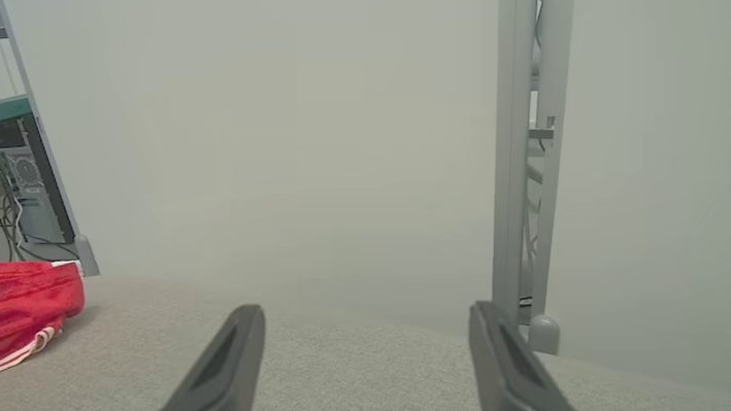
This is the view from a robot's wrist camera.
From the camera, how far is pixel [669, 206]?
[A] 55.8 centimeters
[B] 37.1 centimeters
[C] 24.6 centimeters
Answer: A
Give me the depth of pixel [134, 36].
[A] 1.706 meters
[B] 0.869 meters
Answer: B
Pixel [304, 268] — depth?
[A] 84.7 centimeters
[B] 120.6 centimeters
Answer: A
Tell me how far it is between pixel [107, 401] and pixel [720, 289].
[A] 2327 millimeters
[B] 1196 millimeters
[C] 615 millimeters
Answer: C
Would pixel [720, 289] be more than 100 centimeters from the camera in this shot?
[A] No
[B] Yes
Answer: A
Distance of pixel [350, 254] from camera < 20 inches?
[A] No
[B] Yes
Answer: A
